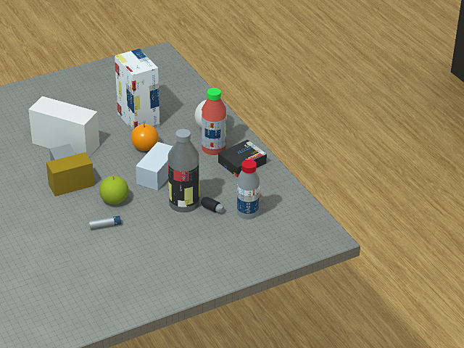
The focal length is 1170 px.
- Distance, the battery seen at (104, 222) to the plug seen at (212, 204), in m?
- 0.2 m
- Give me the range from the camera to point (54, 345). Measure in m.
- 2.2 m
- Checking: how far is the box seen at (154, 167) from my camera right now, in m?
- 2.5 m
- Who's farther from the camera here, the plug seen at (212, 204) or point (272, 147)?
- point (272, 147)
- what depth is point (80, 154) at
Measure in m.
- 2.5 m
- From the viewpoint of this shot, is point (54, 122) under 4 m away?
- yes
